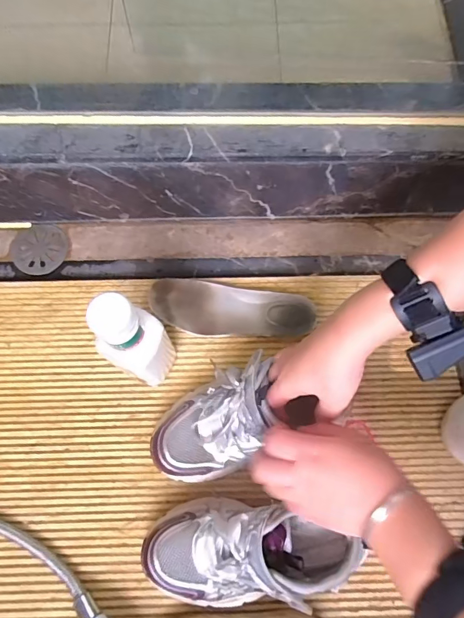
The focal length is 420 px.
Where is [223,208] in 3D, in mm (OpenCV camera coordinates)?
(-12, -141, 585)

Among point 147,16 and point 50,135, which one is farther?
point 147,16

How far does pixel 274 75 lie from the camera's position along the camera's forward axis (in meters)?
0.71

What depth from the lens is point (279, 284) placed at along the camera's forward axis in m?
0.58

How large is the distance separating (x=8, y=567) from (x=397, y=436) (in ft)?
1.57

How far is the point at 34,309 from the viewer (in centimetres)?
55.5

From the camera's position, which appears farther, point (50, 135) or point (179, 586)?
point (50, 135)

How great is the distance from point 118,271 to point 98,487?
283mm

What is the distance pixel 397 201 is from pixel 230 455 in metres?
0.41

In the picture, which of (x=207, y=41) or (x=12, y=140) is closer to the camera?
(x=12, y=140)

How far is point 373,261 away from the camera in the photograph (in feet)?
2.00

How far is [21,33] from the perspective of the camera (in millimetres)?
687

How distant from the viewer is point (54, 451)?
505 mm

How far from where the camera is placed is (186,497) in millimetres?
491

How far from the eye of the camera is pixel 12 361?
1.753 ft

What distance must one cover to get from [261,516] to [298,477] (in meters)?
0.08

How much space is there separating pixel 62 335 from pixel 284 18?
25.70 inches

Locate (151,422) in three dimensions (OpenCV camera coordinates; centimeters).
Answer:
(-10.0, 14.2, 51.8)

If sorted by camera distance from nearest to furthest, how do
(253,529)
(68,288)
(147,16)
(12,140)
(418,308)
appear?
(418,308) → (253,529) → (12,140) → (68,288) → (147,16)

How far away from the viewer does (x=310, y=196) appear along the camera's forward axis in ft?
1.85

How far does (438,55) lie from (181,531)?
31.75 inches

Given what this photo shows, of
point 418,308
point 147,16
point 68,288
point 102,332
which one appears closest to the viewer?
point 418,308

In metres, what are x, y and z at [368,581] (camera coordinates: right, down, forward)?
(0.154, 0.308, 0.469)
